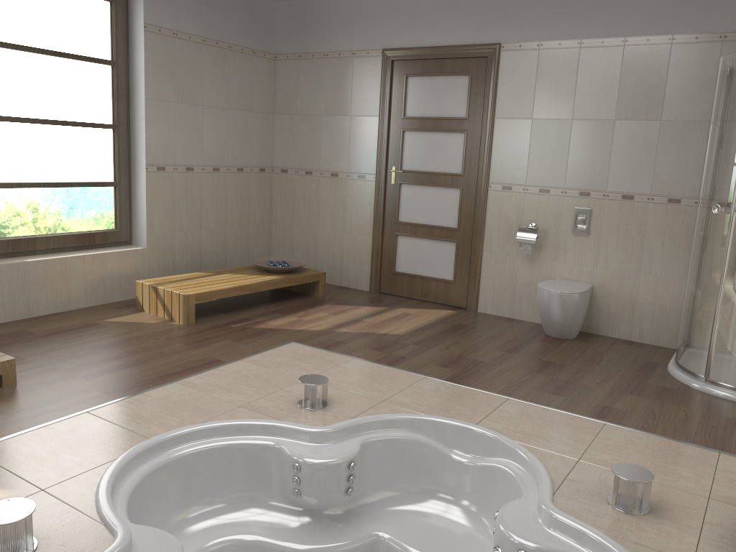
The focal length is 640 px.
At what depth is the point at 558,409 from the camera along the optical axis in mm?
3295

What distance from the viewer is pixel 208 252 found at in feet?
18.9

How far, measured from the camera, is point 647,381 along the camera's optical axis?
3805 mm

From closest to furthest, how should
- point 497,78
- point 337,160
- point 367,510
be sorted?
point 367,510, point 497,78, point 337,160

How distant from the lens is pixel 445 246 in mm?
5427

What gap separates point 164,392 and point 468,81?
3381 millimetres

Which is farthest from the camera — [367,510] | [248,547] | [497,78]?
[497,78]

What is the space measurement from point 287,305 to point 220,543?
105 inches

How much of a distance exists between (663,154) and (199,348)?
3369 millimetres

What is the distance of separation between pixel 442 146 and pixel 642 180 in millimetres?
1605

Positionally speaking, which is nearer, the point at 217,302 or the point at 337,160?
the point at 217,302

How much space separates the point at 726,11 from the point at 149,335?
427cm

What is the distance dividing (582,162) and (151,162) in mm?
3339

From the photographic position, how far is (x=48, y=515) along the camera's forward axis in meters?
2.13

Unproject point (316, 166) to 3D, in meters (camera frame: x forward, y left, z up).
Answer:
(6.02, 0.49, 1.03)

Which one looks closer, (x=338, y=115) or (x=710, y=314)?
(x=710, y=314)

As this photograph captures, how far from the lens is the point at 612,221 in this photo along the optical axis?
15.2 feet

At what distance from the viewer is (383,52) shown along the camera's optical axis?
545 centimetres

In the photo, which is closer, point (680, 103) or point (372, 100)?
point (680, 103)

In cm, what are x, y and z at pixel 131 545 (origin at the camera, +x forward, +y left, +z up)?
(203, 75, -86)

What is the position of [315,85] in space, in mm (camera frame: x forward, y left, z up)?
(5906, 489, 1768)

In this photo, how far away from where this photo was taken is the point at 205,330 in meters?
4.36

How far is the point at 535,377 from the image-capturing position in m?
3.76
